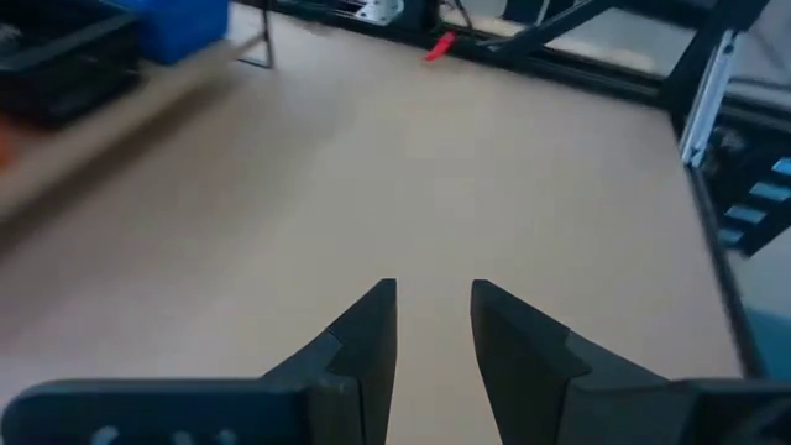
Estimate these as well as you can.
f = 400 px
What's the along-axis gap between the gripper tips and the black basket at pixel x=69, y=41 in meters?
0.211

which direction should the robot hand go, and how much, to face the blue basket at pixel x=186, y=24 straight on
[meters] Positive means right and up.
(-0.209, 0.106)

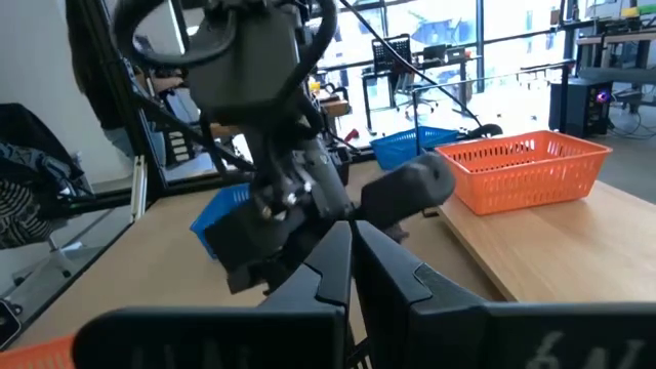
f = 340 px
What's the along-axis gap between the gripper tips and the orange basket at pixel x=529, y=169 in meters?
0.263

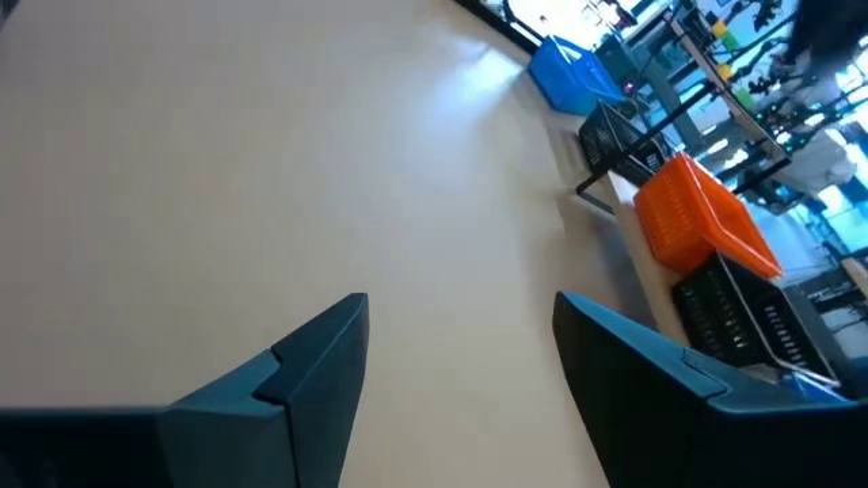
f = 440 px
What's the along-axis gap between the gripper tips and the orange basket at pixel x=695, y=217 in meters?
0.323

